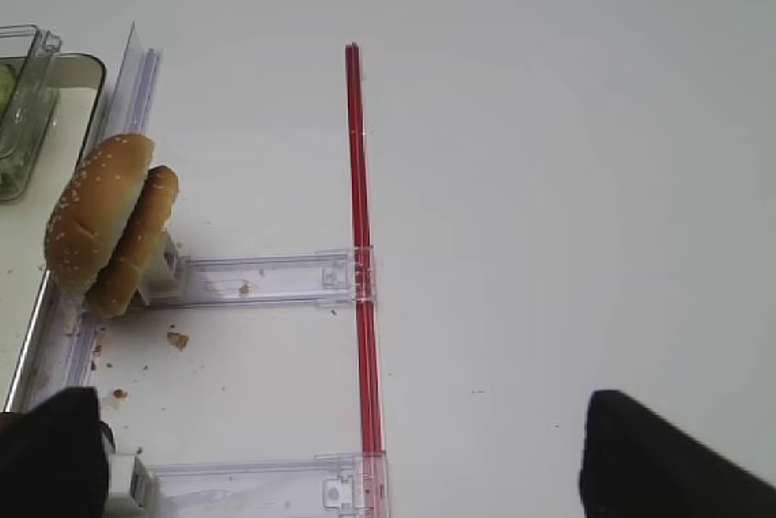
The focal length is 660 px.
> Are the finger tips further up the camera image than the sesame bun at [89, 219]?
No.
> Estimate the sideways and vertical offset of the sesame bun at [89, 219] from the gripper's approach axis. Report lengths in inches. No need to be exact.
Shift 5 inches to the left and 1 inch down.
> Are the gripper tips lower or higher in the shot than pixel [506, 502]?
In the shot, the gripper tips appear higher than pixel [506, 502].
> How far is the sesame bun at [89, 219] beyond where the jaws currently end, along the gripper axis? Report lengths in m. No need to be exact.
Looks like 0.20 meters.
